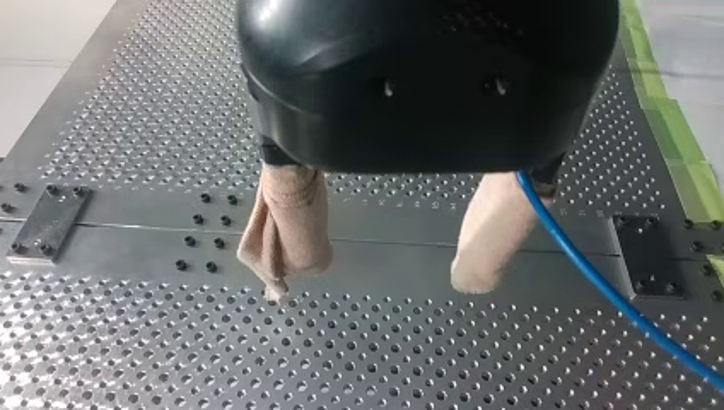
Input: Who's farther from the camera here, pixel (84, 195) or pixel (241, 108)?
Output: Pixel (241, 108)
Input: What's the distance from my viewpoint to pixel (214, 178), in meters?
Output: 0.602 m
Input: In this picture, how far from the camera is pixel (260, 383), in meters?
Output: 0.450 m
